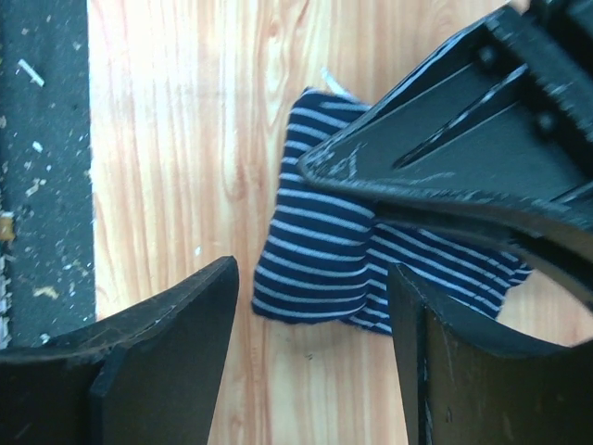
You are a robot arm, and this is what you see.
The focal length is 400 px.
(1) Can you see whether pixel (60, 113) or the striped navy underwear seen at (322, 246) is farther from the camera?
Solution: My answer is pixel (60, 113).
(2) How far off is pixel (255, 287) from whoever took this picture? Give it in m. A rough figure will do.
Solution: I'd say 0.16 m.
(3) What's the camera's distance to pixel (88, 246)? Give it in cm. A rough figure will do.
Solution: The camera is 18 cm from pixel (88, 246).
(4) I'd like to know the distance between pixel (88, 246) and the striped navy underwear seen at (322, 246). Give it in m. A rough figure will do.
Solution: Straight line: 0.11 m.
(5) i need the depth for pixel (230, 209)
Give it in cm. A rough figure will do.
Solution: I'd say 18 cm.
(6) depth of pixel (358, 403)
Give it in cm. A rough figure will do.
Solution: I'd say 19 cm.
